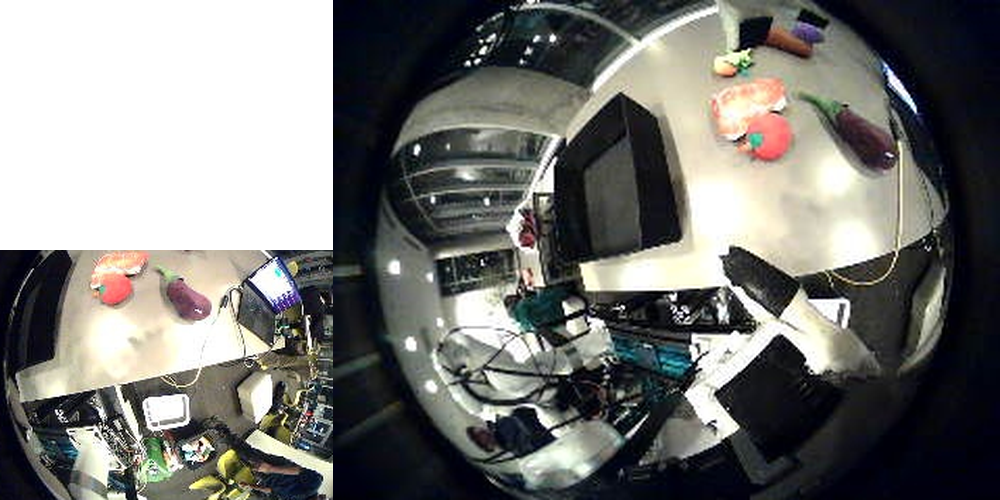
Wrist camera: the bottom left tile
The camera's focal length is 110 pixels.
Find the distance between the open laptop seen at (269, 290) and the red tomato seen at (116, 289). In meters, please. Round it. roughly 0.69 m
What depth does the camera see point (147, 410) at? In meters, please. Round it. roughly 0.89 m
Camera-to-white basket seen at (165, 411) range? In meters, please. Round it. roughly 0.99 m
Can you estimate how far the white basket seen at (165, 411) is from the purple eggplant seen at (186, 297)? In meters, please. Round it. roughly 0.93 m
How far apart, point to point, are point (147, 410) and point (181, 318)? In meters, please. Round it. roughly 0.78 m
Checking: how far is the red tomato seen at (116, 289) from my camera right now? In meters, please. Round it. roughly 0.21 m
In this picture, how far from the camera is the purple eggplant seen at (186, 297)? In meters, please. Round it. roughly 0.23 m
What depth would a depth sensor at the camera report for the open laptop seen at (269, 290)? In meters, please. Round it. roughly 0.26 m
